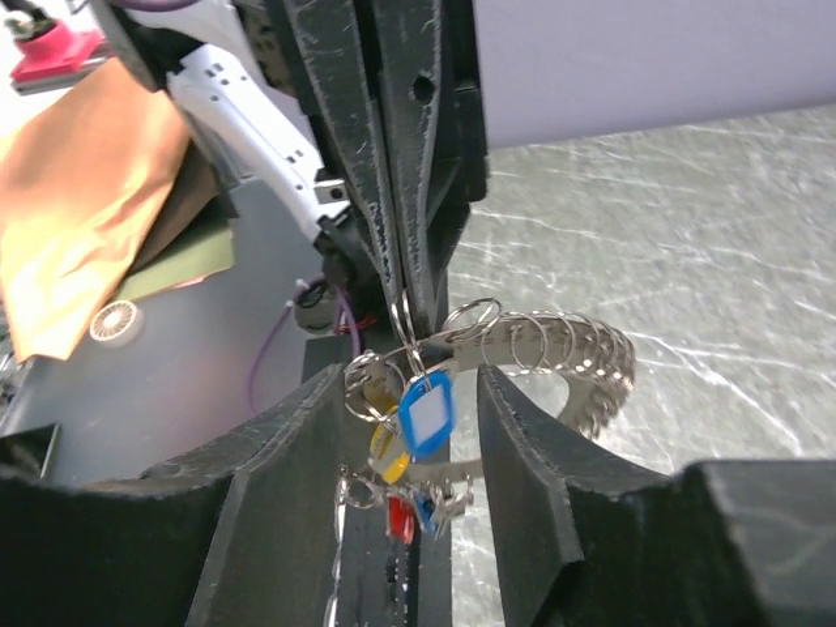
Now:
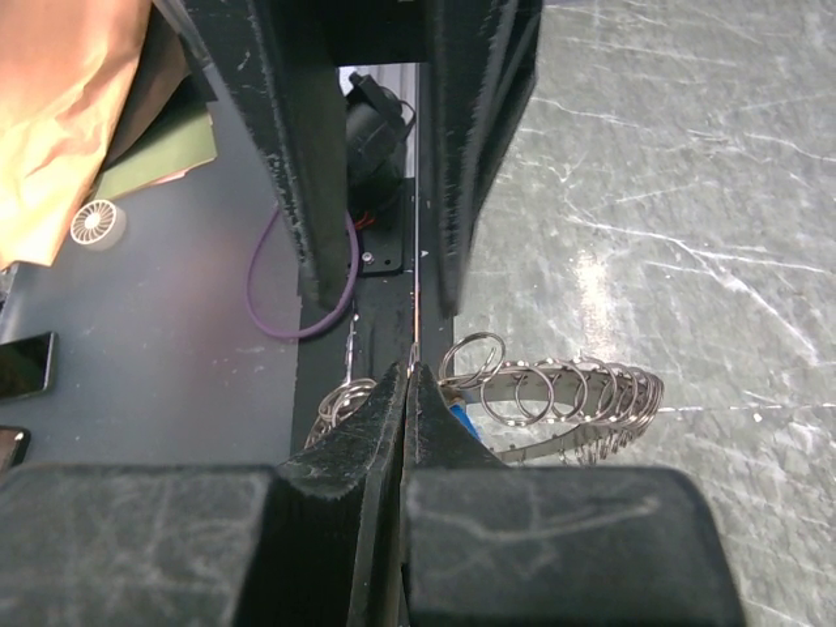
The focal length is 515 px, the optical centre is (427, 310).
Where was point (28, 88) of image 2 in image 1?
[73, 205]
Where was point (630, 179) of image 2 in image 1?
[610, 285]
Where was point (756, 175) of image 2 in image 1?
[724, 282]
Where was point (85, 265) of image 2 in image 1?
[98, 362]
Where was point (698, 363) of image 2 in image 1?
[687, 453]
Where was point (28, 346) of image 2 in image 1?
[30, 438]
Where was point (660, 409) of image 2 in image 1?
hidden
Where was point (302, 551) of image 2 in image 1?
on the gripper
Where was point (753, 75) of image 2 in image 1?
[710, 199]
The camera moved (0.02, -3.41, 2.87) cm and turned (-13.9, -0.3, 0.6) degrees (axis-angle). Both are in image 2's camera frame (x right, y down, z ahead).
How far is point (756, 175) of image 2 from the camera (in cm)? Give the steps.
Match in image 1: (724, 282)
Lens distortion: small
With the camera's turn undone = (724, 282) rotated by (13.9, 0.3, -0.6) degrees = (740, 149)
Disparity in y = 149 − 175 = -26 px
Pixels from centre = 149 − 310 = -161 px
Depth = (focal length × move down − pixels from centre × move ahead) ÷ disparity = (515 × (-3.41) − (-161) × 2.87) ÷ (-26) = (-1756.15 − (-462.07)) ÷ (-26) = -1294.08 ÷ (-26) = 49.8 cm
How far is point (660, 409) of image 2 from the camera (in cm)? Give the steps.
Match in image 1: hidden, so can't triangulate
Depth by eye ≈ 44.1 cm
